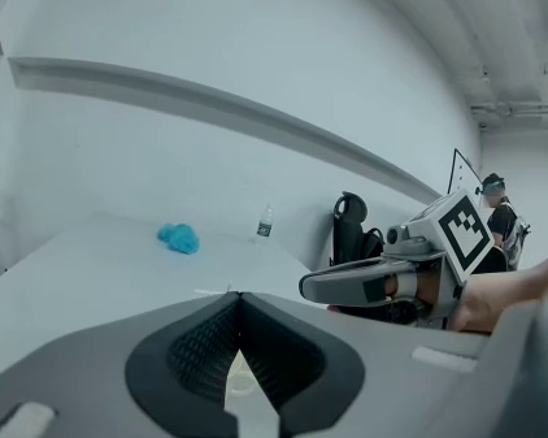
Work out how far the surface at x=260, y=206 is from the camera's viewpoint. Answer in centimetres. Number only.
124.5

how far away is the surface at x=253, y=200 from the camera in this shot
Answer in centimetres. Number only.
121.7

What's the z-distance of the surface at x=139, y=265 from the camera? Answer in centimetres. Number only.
49.3

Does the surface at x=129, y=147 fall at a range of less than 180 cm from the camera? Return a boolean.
True

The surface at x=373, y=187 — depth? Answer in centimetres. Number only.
163.4

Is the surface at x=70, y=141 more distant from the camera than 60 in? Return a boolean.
False

